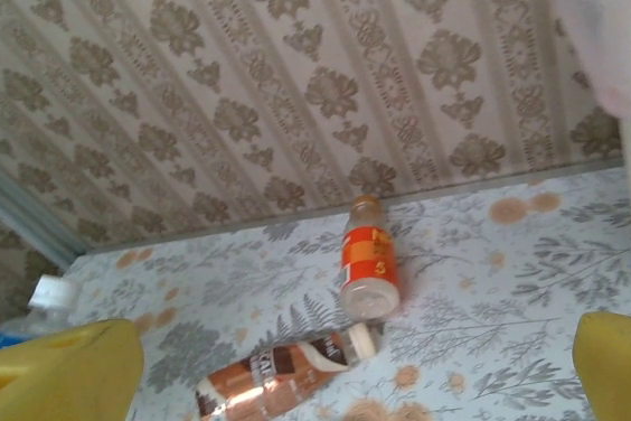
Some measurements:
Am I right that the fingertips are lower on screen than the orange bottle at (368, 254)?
yes
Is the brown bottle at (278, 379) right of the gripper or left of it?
left
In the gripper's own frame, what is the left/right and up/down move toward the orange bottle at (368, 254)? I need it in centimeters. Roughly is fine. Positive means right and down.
[2, 19]
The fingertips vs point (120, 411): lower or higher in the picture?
higher
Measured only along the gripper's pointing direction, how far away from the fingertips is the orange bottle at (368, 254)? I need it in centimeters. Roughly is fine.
29
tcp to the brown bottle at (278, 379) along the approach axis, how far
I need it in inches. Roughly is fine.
8
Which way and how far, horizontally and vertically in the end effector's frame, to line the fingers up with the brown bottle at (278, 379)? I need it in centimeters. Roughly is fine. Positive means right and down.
[-6, 26]
